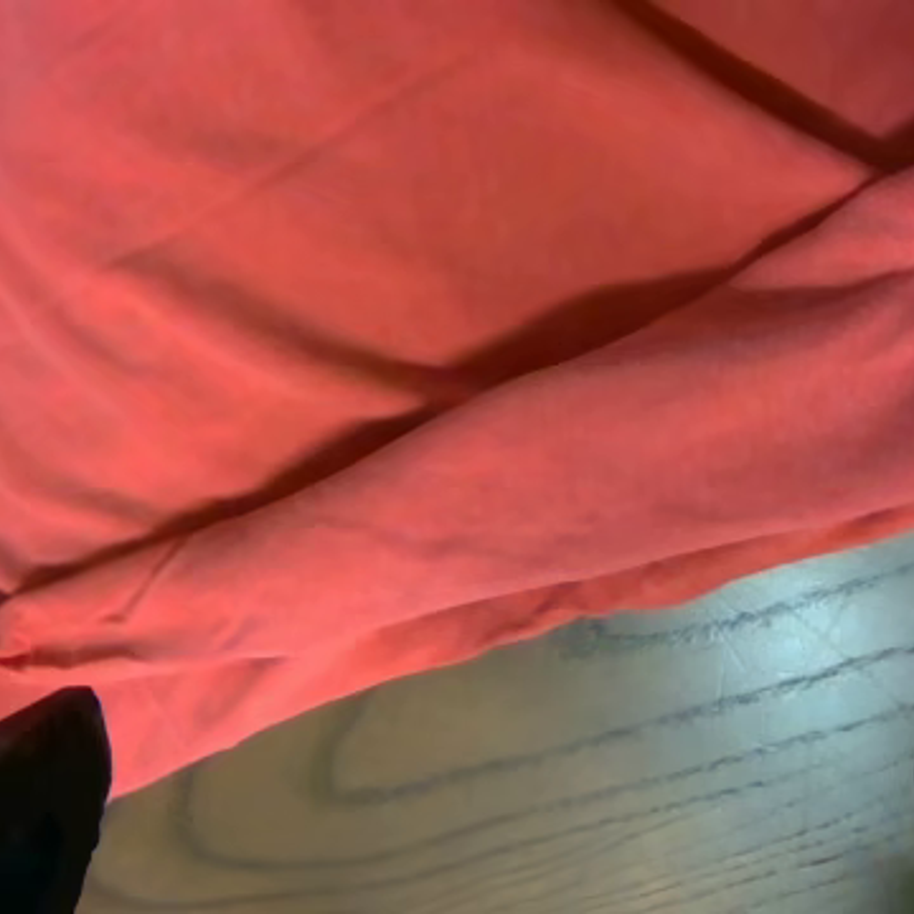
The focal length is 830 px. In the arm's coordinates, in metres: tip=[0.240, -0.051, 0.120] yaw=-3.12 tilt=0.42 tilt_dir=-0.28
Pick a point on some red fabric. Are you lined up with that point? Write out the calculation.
Red fabric: pixel (305, 341)
Going straight down, the gripper lands at: (710, 451)
Offset right in the picture ≈ -0.128 m
Offset up in the picture ≈ 0.018 m
Picture right, in the arm's axes = (cos(yaw), sin(yaw)) = (cos(-3.12), sin(-3.12)) = (-1.000, -0.022)
Picture up, in the arm's axes = (-sin(yaw), cos(yaw)) = (0.022, -1.000)
Move = offset right × picture right + offset up × picture up = -0.128 × (-1.000, -0.022) + 0.018 × (0.022, -1.000) = (0.128, -0.015) m
Goal = tip + move = (0.240, -0.051) + (0.128, -0.015) = (0.368, -0.066) m
Length of the move = √(0.128² + (-0.015)²) = 0.129 m
Lined up (within 0.02 m)? 0.129 ≥ 0.02, so no
